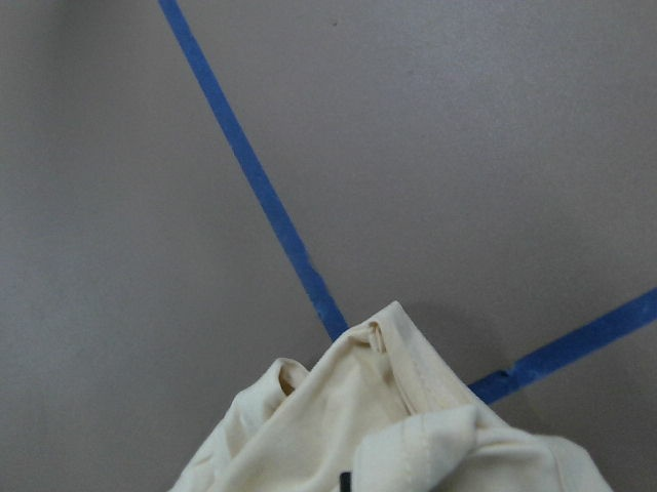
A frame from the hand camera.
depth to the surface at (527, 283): 19 centimeters
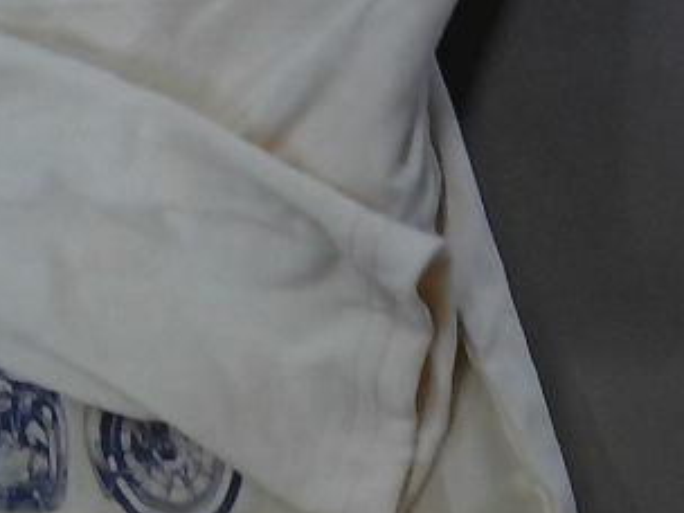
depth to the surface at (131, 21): 28 centimeters
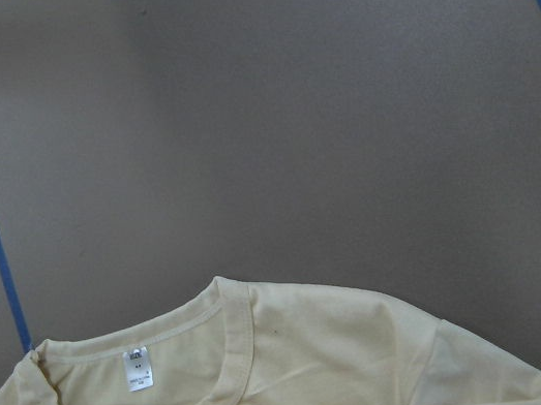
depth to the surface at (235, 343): 29 centimeters
